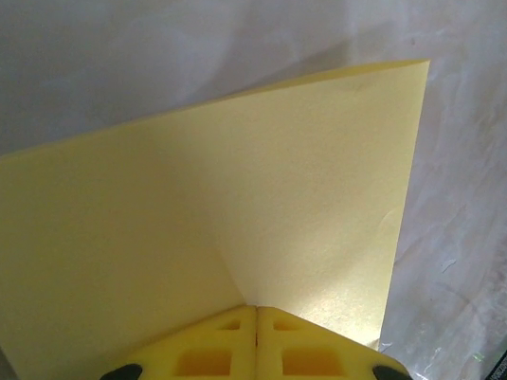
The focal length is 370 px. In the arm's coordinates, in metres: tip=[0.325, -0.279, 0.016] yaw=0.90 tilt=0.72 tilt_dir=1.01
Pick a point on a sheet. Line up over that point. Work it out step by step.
Sheet: pixel (242, 214)
Going straight down, the gripper lands at: (253, 323)
Gap right in the picture ≈ -0.005 m
Gap up in the picture ≈ 0.032 m
Picture right, in the arm's axes = (cos(yaw), sin(yaw)) = (cos(0.90), sin(0.90)) = (0.622, 0.783)
Picture up, in the arm's axes = (-sin(yaw), cos(yaw)) = (-0.783, 0.622)
Move = gap right × picture right + gap up × picture up = -0.005 × (0.622, 0.783) + 0.032 × (-0.783, 0.622) = (-0.028, 0.016) m
Goal = tip + move = (0.325, -0.279) + (-0.028, 0.016) = (0.297, -0.263) m
Distance to move = √((-0.028)² + 0.016²) = 0.032 m
Lined up already (within 0.02 m)? 0.032 ≥ 0.02, so no
